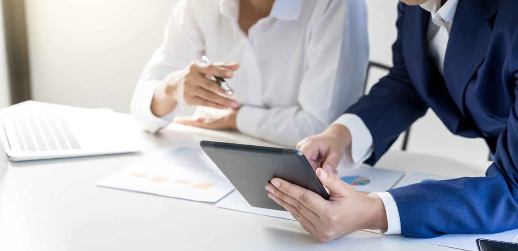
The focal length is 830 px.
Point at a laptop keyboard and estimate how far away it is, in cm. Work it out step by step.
Location: (43, 133)
Edges: (14, 128), (77, 139)
Apparent size = √((77 − 14)² + (139 − 128)²) = 64 px
Real size ≈ 13.5 cm
Distance from the camera = focal length × real size ÷ apparent size = 830 × 13.5 ÷ 64 = 175.1 cm
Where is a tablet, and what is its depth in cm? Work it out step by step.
Location: (262, 169)
Edges: (201, 149), (327, 192)
Apparent size = √((327 − 201)² + (192 − 149)²) = 133 px
Real size ≈ 21.1 cm
Distance from the camera = focal length × real size ÷ apparent size = 830 × 21.1 ÷ 133 = 131.7 cm
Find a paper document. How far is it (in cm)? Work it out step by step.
Location: (173, 175)
Edges: (99, 181), (229, 181)
Apparent size = 229 − 99 = 130 px
Real size ≈ 24.9 cm
Distance from the camera = focal length × real size ÷ apparent size = 830 × 24.9 ÷ 130 = 159.0 cm
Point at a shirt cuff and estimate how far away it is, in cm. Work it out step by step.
Location: (357, 139)
Edges: (350, 113), (362, 162)
Apparent size = √((362 − 350)² + (162 − 113)²) = 50 px
Real size ≈ 10.1 cm
Distance from the camera = focal length × real size ÷ apparent size = 830 × 10.1 ÷ 50 = 167.7 cm
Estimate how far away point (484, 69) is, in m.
1.434
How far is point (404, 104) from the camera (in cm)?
173.7
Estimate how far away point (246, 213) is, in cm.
143.3
